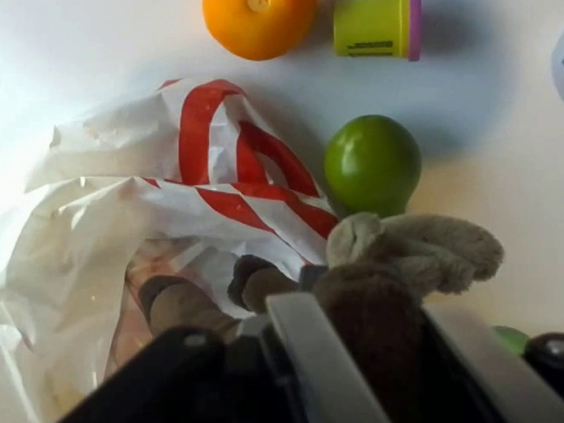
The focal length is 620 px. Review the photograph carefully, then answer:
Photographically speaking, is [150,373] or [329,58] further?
[329,58]

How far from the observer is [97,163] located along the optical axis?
0.43m

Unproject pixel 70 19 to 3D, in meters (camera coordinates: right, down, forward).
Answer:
(-0.157, -0.143, 0.453)

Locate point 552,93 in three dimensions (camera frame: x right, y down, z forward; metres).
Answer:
(0.190, -0.083, 0.456)

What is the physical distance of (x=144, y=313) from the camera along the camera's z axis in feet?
1.60

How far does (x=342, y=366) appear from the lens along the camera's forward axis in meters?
0.10

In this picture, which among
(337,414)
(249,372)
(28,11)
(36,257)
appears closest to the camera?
(337,414)

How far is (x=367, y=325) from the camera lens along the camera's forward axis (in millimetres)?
134

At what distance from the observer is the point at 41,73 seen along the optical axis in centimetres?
46.3

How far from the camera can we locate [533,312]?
0.49 m

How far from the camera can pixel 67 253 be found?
1.347ft

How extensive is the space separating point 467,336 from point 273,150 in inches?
12.76

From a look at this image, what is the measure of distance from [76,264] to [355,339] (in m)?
0.32

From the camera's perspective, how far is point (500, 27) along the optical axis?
1.468ft

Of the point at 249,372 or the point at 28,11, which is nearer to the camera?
the point at 249,372

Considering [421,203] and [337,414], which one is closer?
[337,414]

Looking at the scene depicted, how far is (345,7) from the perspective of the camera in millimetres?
416

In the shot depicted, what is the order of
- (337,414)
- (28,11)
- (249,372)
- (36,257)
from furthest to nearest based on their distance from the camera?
(28,11)
(36,257)
(249,372)
(337,414)

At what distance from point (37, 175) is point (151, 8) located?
0.15 m

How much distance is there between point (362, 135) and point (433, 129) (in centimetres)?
7.4

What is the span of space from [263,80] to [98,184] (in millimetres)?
143

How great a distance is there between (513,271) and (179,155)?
0.27 m

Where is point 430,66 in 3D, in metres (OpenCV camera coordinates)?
(0.105, -0.103, 0.455)
